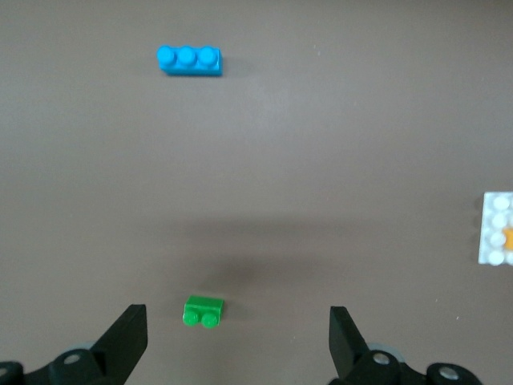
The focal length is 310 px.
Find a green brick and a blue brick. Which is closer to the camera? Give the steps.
Green brick: pixel (200, 309), depth ≈ 53.2 cm
Blue brick: pixel (177, 60), depth ≈ 47.1 cm
Depths: 47.1 < 53.2
Closer to the camera: blue brick
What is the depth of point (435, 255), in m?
0.552
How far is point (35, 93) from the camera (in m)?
0.520
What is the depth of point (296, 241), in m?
0.551
